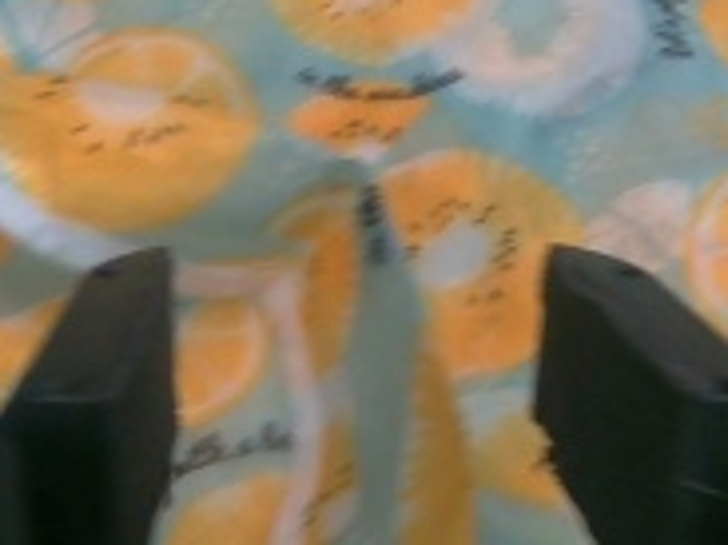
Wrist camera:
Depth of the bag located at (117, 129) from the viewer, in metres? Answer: 0.177 m
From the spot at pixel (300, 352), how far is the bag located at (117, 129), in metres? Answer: 0.063 m
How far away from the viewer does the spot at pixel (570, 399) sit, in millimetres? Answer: 94 mm
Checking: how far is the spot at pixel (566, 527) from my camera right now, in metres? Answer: 0.142 m
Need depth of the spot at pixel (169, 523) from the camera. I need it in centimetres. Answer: 14.4 cm
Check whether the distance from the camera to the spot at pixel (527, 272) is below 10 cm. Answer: nope
